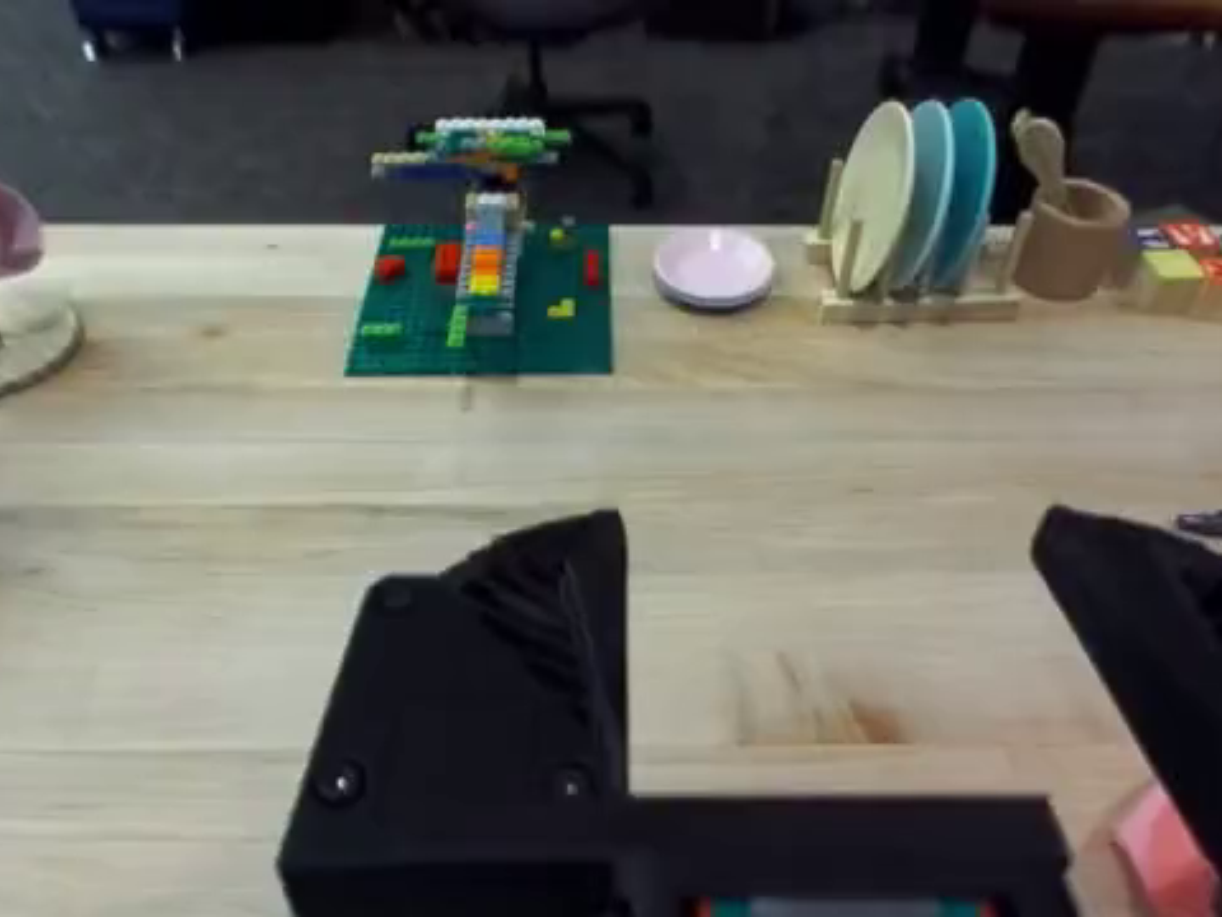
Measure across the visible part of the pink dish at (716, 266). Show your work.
Physical size ≈ 7.7 cm
Edge pixels: (655, 270), (772, 270)
Size in pixels = 772 - 655 = 117 px
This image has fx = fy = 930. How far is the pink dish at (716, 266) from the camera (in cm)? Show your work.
Depth = focal length · physical size / size in pixels = 930 · 7.7 / 117 = 61.2 cm
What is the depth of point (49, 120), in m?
2.68
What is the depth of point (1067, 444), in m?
0.52
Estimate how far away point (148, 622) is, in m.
0.44
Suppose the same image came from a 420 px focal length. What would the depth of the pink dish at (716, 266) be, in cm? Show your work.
Depth = focal length · physical size / size in pixels = 420 · 7.7 / 117 = 27.6 cm
